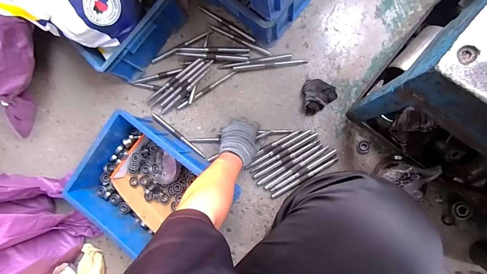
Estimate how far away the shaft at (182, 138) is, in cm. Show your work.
Edge pixels: (152, 114), (206, 157)
Actual size ≈ 21.7 cm
Size in pixels = √((206 - 152)² + (157 - 114)²) = 69 px
Focal length ≈ 260 px
Distance from the camera = focal length × actual size / size in pixels = 260 × 21.7 / 69 = 81.8 cm
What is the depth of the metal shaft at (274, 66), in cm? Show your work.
Edge pixels: (231, 69), (308, 61)
Actual size ≈ 22.7 cm
Size in pixels = √((308 - 231)² + (69 - 61)²) = 77 px
Distance from the camera = focal length × actual size / size in pixels = 260 × 22.7 / 77 = 76.6 cm
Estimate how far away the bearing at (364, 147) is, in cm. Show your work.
Edge pixels: (355, 147), (370, 147)
Actual size ≈ 4.0 cm
Size in pixels = 370 - 355 = 15 px
Distance from the camera = focal length × actual size / size in pixels = 260 × 4.0 / 15 = 69.3 cm
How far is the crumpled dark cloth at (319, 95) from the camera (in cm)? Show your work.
Edge pixels: (314, 78), (313, 115)
Actual size ≈ 10.1 cm
Size in pixels = √((314 - 313)² + (115 - 78)²) = 37 px
Distance from the camera = focal length × actual size / size in pixels = 260 × 10.1 / 37 = 71.0 cm
